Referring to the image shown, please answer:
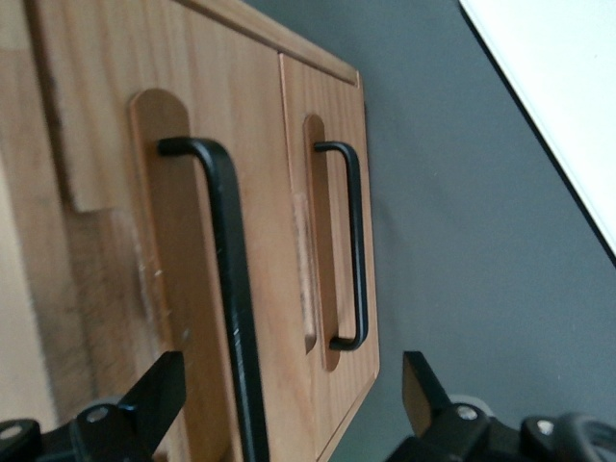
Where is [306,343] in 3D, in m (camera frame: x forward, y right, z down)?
(0.281, -0.004, 0.085)

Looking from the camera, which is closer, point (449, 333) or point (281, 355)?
point (281, 355)

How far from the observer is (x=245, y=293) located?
0.153 meters

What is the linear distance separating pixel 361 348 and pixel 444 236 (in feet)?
0.484

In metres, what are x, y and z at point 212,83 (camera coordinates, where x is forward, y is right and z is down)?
(0.187, -0.051, -0.075)

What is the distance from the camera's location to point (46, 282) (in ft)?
0.385

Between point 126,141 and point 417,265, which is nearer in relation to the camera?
point 126,141

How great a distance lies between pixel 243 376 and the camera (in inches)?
6.03

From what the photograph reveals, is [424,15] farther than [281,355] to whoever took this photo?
Yes

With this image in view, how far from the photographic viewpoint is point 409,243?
1.346 feet

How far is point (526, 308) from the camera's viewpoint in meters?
0.365

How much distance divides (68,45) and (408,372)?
160 mm

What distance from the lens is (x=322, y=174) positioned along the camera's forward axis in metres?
0.303

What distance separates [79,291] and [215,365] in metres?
0.076

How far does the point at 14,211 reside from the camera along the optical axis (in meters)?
0.110

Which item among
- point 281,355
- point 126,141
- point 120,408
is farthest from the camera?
point 281,355

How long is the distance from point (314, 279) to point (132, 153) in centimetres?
17.8

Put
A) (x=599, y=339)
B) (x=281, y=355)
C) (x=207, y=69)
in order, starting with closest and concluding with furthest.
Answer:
(x=207, y=69) → (x=281, y=355) → (x=599, y=339)

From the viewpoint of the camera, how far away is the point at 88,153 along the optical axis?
0.129 m

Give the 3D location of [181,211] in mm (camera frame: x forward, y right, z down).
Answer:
(163, -57, -9)

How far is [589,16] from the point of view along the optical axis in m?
0.300

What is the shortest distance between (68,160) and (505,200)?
35.6 cm

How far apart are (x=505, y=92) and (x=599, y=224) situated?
144 millimetres
